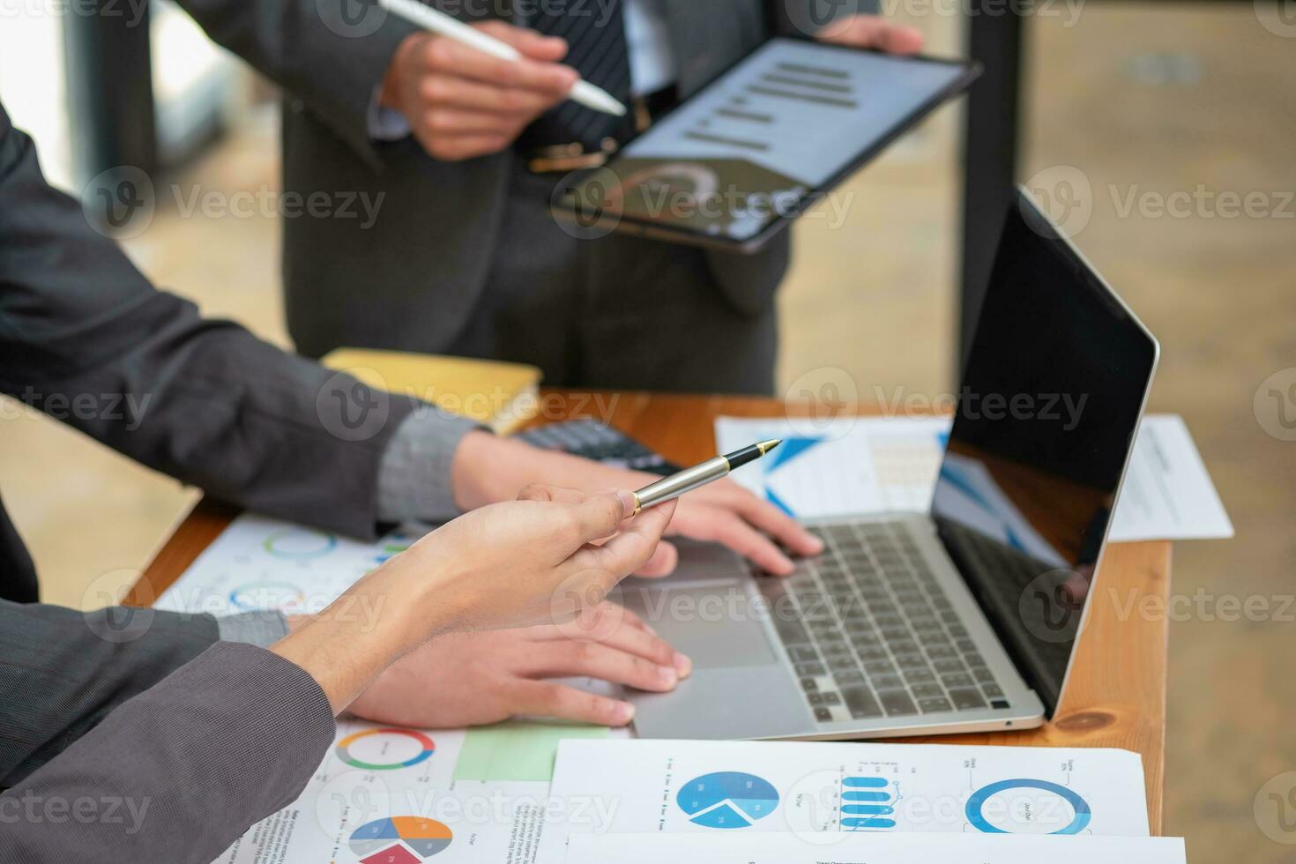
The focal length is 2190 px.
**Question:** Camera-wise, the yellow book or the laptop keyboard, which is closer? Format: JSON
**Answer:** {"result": "laptop keyboard"}

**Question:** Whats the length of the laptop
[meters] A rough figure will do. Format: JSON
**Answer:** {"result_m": 0.3}

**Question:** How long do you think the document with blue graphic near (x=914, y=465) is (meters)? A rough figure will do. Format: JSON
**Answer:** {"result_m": 0.3}

